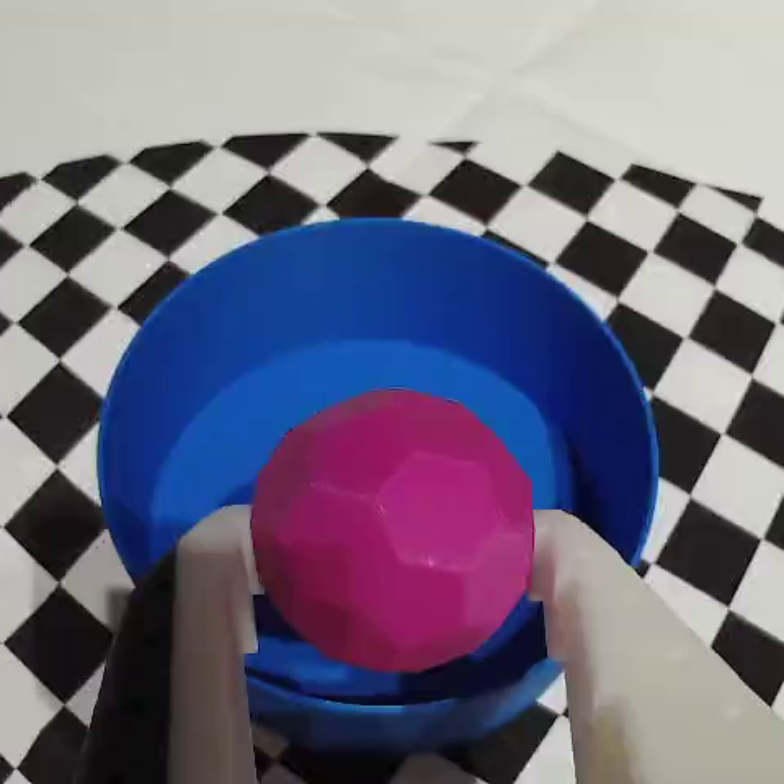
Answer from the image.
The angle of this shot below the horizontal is 57°.
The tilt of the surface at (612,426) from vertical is 0°.
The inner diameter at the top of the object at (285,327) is 0.097 m.
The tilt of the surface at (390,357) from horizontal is 3°.
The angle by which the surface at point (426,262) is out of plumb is 1°.
